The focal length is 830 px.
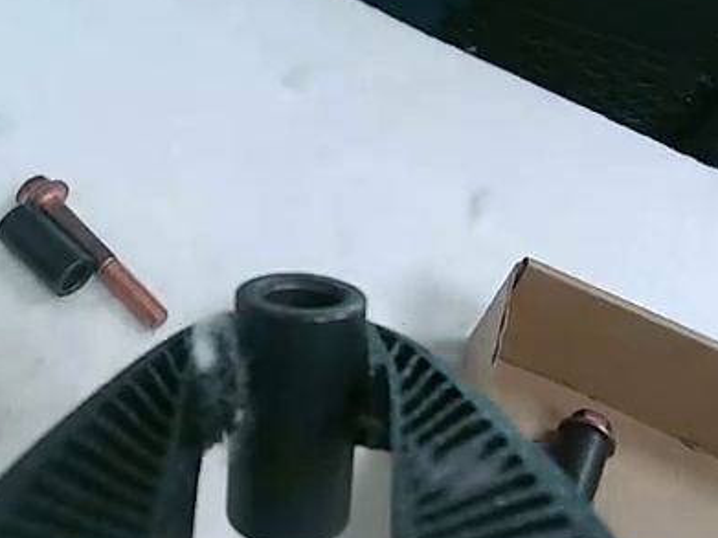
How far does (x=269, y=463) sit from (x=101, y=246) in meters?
0.200

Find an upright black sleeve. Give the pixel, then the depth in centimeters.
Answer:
(292, 437), 11.9 centimeters

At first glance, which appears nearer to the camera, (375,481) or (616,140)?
(375,481)

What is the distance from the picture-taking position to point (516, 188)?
0.416 meters

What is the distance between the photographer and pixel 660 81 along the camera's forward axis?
721mm

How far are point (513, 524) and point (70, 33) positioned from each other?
0.370m

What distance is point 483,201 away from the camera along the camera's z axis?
40.2cm

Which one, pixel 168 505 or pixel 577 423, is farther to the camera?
pixel 577 423

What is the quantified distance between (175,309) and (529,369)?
14.1cm

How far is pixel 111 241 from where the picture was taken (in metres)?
0.318

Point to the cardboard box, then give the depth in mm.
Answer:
(700, 362), 310 mm

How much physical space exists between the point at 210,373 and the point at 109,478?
0.024 metres

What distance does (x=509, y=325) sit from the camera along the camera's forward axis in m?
0.324

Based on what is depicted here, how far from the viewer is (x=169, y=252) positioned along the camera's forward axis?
32.3 cm

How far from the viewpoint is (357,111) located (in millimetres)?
419

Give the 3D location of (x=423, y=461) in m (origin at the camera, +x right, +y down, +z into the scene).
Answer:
(0.007, 0.022, 0.099)

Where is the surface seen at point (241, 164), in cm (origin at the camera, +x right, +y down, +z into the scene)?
(-5.3, -4.7, 36.9)

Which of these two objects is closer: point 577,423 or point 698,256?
point 577,423

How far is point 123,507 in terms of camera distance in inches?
3.56
